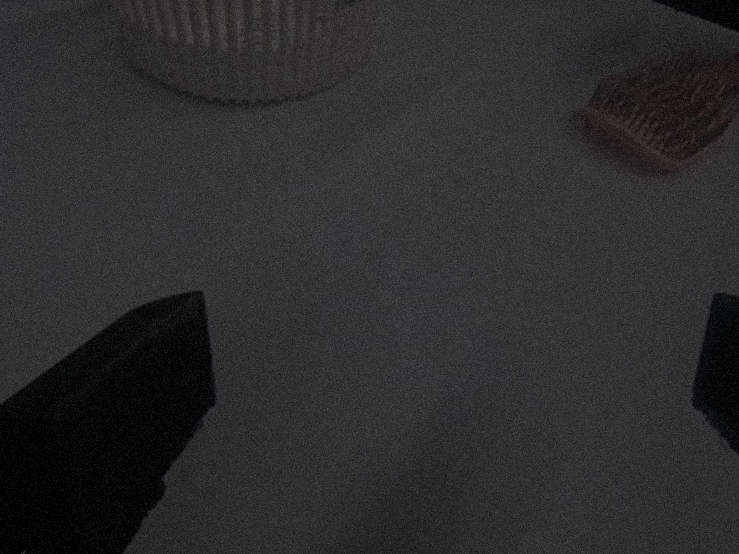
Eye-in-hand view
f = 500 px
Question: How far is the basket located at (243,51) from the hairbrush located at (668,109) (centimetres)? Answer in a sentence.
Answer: A string stretched from the basket located at (243,51) to the hairbrush located at (668,109) would measure 25.2 centimetres.

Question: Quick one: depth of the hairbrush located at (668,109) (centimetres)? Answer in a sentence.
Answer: The estimated depth of the hairbrush located at (668,109) from the camera is 29.8 centimetres.

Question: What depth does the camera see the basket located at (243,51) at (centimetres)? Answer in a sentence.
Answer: The camera depth at the basket located at (243,51) is 24.4 centimetres.

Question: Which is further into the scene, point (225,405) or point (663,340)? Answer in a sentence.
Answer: For point (225,405) versus point (663,340), the deeper object is point (663,340).

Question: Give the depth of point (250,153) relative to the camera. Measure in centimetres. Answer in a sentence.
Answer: The camera depth at point (250,153) is 24.9 centimetres.

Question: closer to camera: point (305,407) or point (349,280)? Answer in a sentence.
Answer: Of the two, point (305,407) and point (349,280), the one nearest the camera is point (305,407).

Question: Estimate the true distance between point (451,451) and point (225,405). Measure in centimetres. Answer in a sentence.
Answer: The vector from point (451,451) to point (225,405) has a length of 7.5 centimetres.

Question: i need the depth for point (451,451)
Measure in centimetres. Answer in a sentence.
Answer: Looking through the camera, point (451,451) is about 16.4 centimetres away.

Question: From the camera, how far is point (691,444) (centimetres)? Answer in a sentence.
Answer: Relative to the camera, point (691,444) sits at a depth of 17.4 centimetres.

